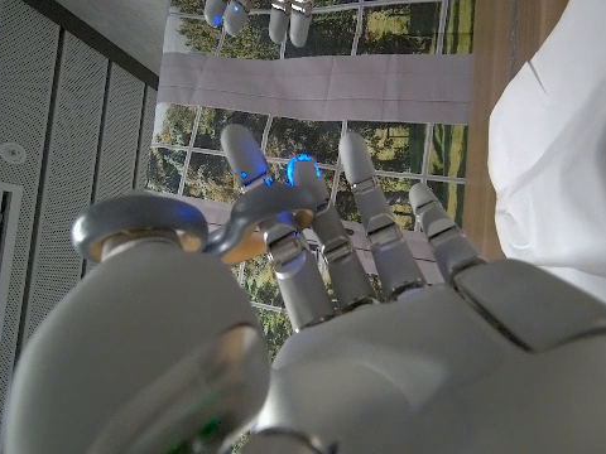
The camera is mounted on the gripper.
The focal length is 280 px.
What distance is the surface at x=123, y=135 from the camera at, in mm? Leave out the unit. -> 1523
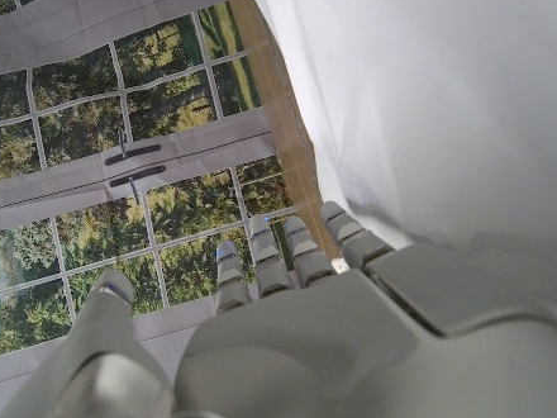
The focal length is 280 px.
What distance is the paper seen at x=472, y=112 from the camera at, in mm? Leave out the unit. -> 92
